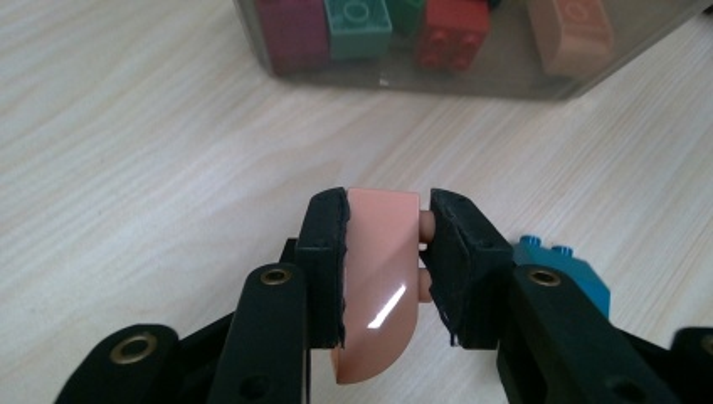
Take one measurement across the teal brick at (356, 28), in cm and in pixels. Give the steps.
Actual span ≈ 2.7 cm
Endpoints: (330, 30), (390, 26)
Apparent span = √((390 - 330)² + (30 - 26)²) = 60 px
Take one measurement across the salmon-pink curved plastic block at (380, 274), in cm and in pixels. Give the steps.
Actual span ≈ 5.0 cm
Endpoints: (371, 375), (388, 193)
Apparent span = √((388 - 371)² + (375 - 193)²) = 183 px
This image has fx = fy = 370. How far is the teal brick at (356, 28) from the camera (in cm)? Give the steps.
Distance from the camera = focal length · actual span / apparent span = 370 · 2.7 / 60 = 16.7 cm
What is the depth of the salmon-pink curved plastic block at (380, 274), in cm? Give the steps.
Distance from the camera = focal length · actual span / apparent span = 370 · 5.0 / 183 = 10.1 cm
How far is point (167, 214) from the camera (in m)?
0.172
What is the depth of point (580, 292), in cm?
6.8
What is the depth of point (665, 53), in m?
0.237
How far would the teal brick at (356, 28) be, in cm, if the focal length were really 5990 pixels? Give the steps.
Distance from the camera = focal length · actual span / apparent span = 5990 · 2.7 / 60 = 269.6 cm
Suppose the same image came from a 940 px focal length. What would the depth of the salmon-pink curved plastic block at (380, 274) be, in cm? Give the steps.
Distance from the camera = focal length · actual span / apparent span = 940 · 5.0 / 183 = 25.7 cm
